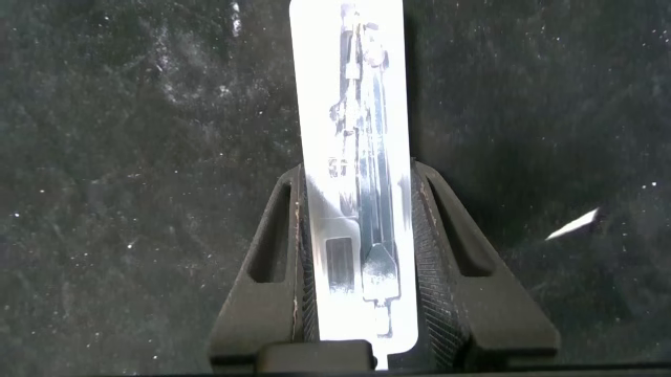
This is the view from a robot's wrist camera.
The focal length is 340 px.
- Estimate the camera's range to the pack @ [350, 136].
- about 113 mm
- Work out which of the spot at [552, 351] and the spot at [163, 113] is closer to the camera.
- the spot at [552, 351]
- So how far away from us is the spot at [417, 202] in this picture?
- about 108 mm
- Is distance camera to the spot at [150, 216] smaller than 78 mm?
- nope
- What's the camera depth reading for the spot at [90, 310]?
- about 135 mm
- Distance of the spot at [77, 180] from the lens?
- about 128 mm
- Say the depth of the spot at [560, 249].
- about 133 mm
